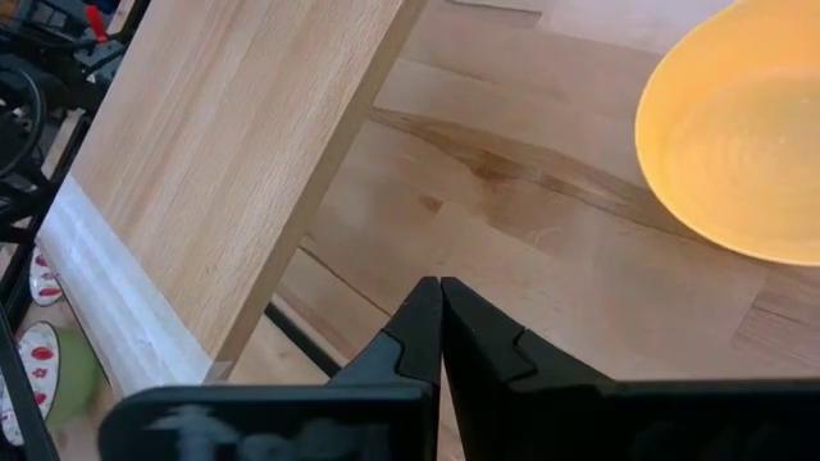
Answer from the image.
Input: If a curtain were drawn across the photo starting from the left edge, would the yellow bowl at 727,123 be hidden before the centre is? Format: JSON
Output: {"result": "no"}
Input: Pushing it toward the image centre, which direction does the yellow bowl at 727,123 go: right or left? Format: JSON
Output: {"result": "left"}
